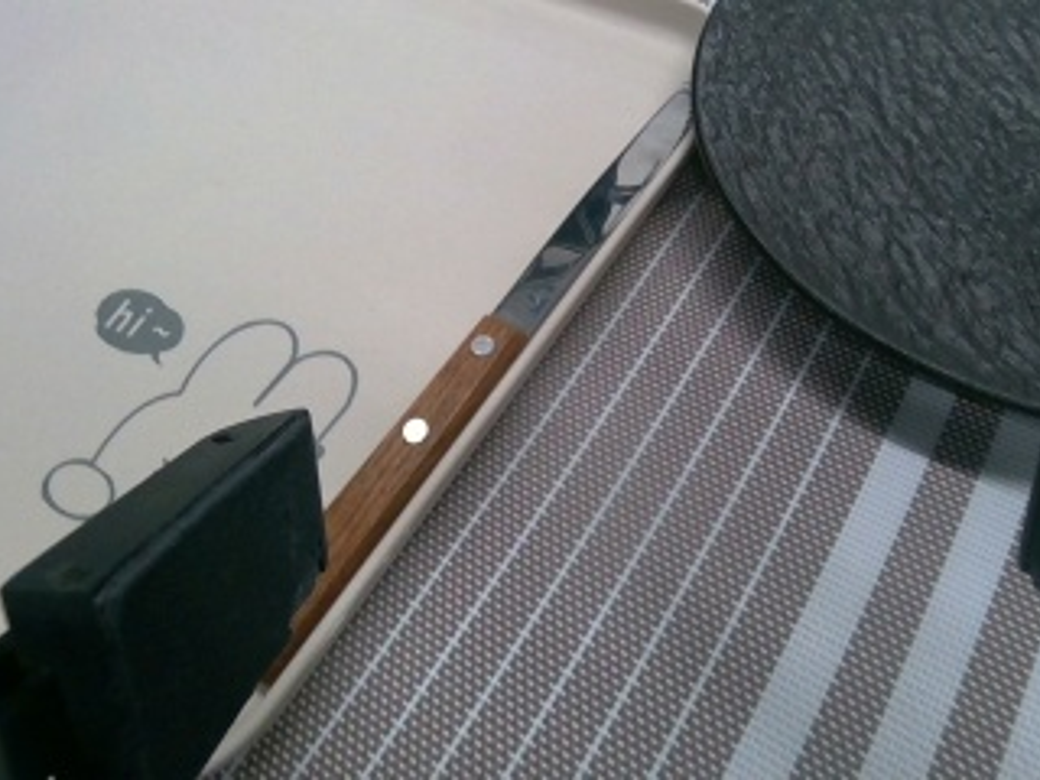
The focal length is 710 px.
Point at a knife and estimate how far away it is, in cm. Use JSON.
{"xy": [378, 495], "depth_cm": 16.3}
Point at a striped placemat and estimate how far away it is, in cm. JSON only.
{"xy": [706, 593], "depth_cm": 15.8}
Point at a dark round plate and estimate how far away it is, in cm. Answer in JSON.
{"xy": [1002, 167], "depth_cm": 19.5}
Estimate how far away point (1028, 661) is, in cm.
14.7
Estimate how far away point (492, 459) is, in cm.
17.7
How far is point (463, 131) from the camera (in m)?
0.229
